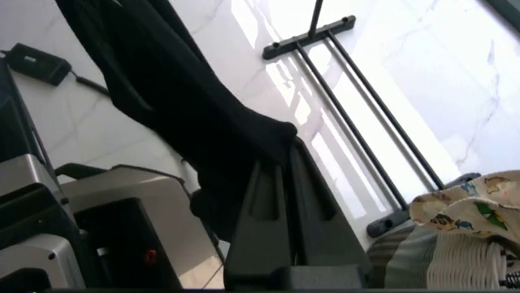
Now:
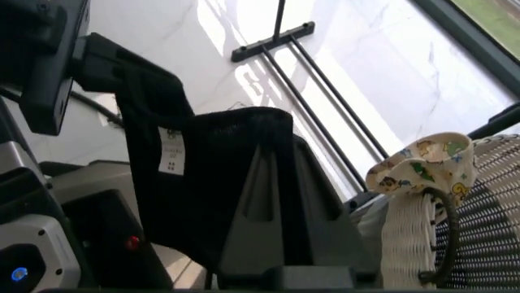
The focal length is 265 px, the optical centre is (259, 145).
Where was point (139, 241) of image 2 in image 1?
[156, 254]
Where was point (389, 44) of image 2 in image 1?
[440, 41]
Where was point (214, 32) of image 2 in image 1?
[246, 26]
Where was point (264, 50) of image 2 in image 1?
[298, 46]
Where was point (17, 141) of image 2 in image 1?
[34, 153]
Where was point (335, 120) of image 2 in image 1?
[374, 126]
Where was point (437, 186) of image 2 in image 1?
[510, 236]
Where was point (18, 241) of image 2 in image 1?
[28, 265]
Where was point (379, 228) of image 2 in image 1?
[423, 264]
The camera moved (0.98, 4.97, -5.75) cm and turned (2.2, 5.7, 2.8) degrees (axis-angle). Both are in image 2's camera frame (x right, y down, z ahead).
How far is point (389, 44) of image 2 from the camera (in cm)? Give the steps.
Match in image 1: (440, 41)
Lens distortion: small
Without the rotation = (440, 41) rotated by (-2.2, -5.7, -2.8) degrees = (397, 51)
Disparity in x = 397 − 389 = 8 px, too small to triangulate
Estimated depth ≈ 118.4 cm
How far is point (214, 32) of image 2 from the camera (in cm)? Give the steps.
Match in image 1: (246, 26)
Lens distortion: small
Without the rotation = (246, 26) rotated by (-2.2, -5.7, -2.8) degrees = (214, 38)
Disparity in y = 38 − 32 = 6 px, too small to triangulate
Estimated depth ≈ 111.2 cm
